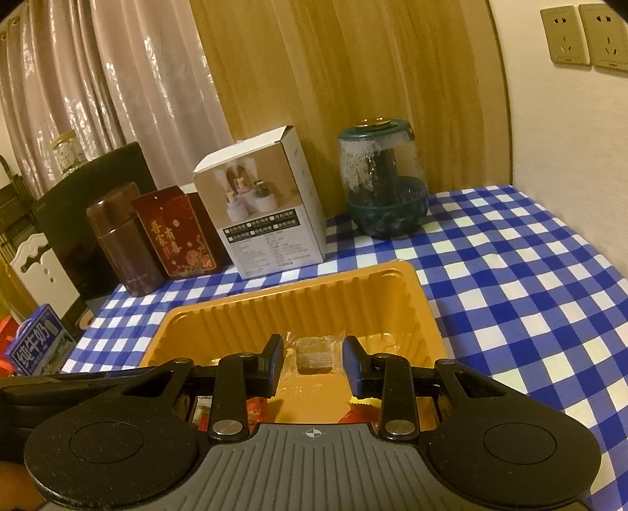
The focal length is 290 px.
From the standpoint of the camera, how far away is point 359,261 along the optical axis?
40.1 cm

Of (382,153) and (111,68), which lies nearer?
(382,153)

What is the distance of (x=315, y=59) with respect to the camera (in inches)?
14.88

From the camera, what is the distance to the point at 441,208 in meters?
0.461

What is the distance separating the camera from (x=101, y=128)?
43.23 inches

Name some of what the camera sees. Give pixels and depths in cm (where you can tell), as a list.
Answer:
- brown wrapped block [314,353]
- wood-panelled wall [334,70]: 38.9 cm

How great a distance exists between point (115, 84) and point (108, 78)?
6.5 cm

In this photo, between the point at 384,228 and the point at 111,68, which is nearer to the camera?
the point at 384,228

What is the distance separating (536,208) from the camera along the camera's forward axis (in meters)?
0.386

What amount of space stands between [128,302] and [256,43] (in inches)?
20.30

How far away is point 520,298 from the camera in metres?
0.263

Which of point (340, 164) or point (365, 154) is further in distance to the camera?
point (340, 164)

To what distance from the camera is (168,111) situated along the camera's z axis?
1.132 metres

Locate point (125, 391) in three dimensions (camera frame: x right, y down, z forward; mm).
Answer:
(-51, 33, 63)

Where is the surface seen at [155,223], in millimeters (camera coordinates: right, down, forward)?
(-261, -80, 432)

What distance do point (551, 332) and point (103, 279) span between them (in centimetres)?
100.9

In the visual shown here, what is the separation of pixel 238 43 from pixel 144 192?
0.598 m

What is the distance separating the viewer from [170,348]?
28.5 cm
